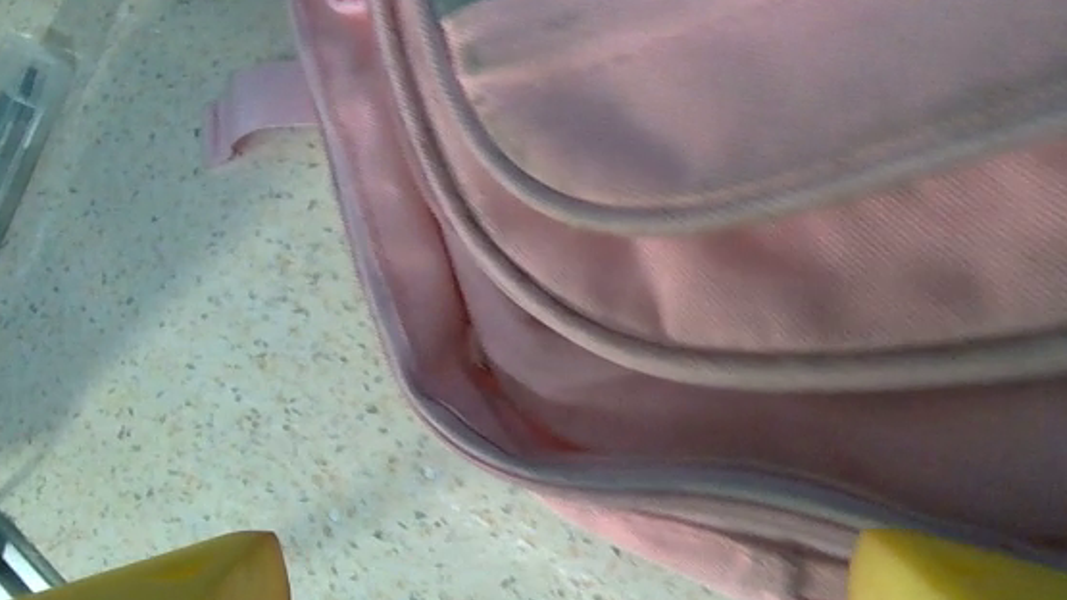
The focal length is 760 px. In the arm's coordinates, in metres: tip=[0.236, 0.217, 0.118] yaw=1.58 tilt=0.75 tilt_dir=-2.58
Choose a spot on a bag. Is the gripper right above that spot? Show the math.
Bag: at (746, 139)
Going straight down, the gripper lands at: (674, 522)
Gap right in the picture ≈ 0.020 m
Gap up in the picture ≈ 0.062 m
Picture right, in the arm's axes = (cos(yaw), sin(yaw)) = (cos(1.58), sin(1.58)) = (-0.009, 1.000)
Picture up, in the arm's axes = (-sin(yaw), cos(yaw)) = (-1.000, -0.009)
Move = gap right * picture right + gap up * picture up = 0.020 * (-0.009, 1.000) + 0.062 * (-1.000, -0.009) = (-0.062, 0.019) m
New position = tip + move = (0.236, 0.217) + (-0.062, 0.019) = (0.174, 0.236) m
Length of the move = sqrt((-0.062)^2 + 0.019^2) = 0.065 m
Lined up (within 0.02 m)? 0.065 >= 0.02, so no
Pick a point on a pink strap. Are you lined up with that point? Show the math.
Pink strap: at (268, 95)
Going straight down, the gripper lands at: (674, 522)
Gap right in the picture ≈ -0.173 m
Gap up in the picture ≈ 0.138 m
Picture right, in the arm's axes = (cos(yaw), sin(yaw)) = (cos(1.58), sin(1.58)) = (-0.009, 1.000)
Picture up, in the arm's axes = (-sin(yaw), cos(yaw)) = (-1.000, -0.009)
Move = gap right * picture right + gap up * picture up = -0.173 * (-0.009, 1.000) + 0.138 * (-1.000, -0.009) = (-0.136, -0.174) m
New position = tip + move = (0.236, 0.217) + (-0.136, -0.174) = (0.100, 0.043) m
Length of the move = sqrt((-0.136)^2 + (-0.174)^2) = 0.221 m
Lined up (within 0.02 m)? 0.221 >= 0.02, so no
